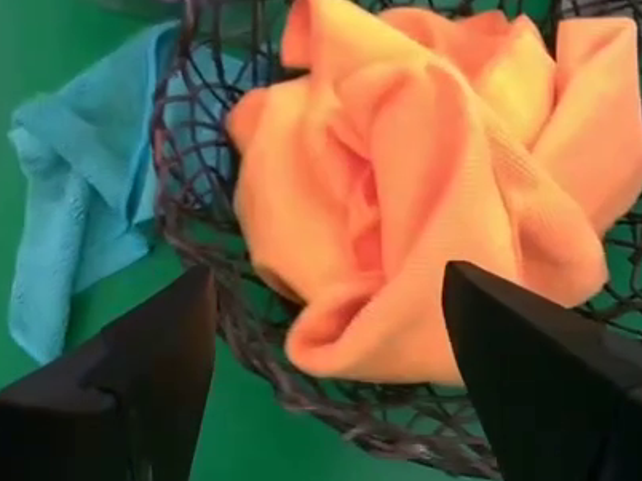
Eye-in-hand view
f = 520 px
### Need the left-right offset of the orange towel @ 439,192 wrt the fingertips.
right by 5.0 cm

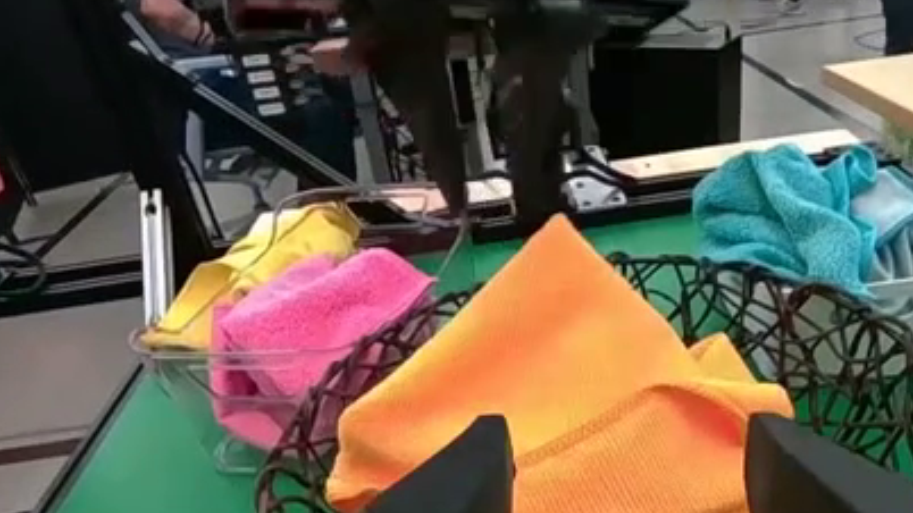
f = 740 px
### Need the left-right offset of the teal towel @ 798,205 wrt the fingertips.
right by 14.9 cm

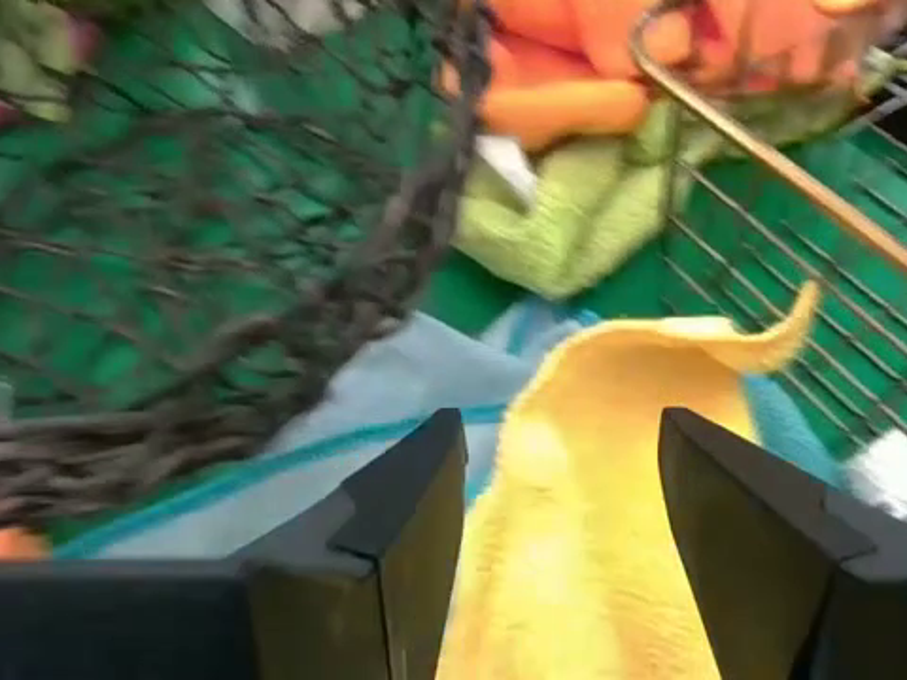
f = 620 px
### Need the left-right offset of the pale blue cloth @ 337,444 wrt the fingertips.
left by 6.5 cm

